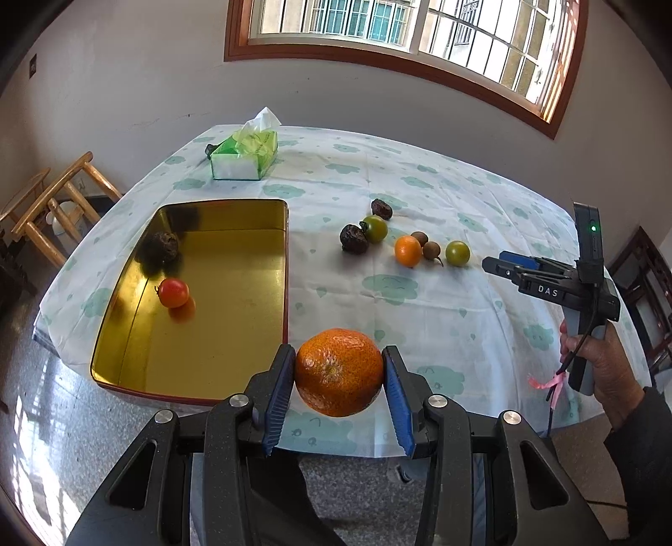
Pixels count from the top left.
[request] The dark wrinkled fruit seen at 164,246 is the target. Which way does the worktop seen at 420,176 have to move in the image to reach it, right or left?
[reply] left
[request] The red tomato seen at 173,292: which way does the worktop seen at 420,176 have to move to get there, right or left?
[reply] left
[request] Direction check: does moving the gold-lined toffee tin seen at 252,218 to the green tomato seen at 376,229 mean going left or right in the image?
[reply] right
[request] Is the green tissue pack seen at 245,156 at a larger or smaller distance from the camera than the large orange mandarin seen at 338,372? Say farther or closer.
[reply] farther
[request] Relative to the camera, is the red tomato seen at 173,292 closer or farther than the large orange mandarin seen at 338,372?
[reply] farther
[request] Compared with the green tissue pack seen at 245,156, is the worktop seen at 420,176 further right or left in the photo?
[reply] right
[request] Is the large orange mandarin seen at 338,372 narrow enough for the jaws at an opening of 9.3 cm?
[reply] Yep.
